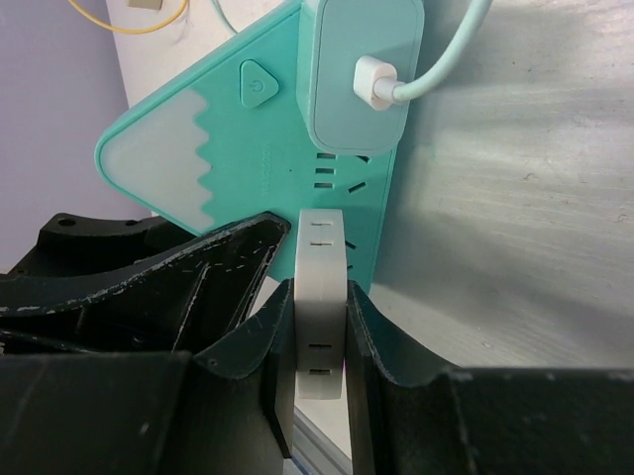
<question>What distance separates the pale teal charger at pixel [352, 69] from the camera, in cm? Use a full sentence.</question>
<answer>The camera is separated from the pale teal charger at pixel [352, 69] by 11.8 cm.</answer>
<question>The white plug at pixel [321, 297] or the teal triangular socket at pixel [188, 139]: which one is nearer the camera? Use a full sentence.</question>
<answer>Of the white plug at pixel [321, 297] and the teal triangular socket at pixel [188, 139], nearest the camera position is the white plug.</answer>
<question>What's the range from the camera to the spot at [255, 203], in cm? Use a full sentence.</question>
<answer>Relative to the camera, the spot at [255, 203] sits at a depth of 15.9 cm.</answer>
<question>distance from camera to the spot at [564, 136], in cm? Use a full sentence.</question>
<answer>Seen from the camera, the spot at [564, 136] lies at a depth of 12.0 cm.</answer>
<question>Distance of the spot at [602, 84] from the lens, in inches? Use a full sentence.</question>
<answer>The distance between the lens and the spot at [602, 84] is 4.3 in.</answer>
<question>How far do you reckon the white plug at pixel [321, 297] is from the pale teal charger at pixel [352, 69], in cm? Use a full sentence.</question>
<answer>The distance of the white plug at pixel [321, 297] from the pale teal charger at pixel [352, 69] is about 7.0 cm.</answer>
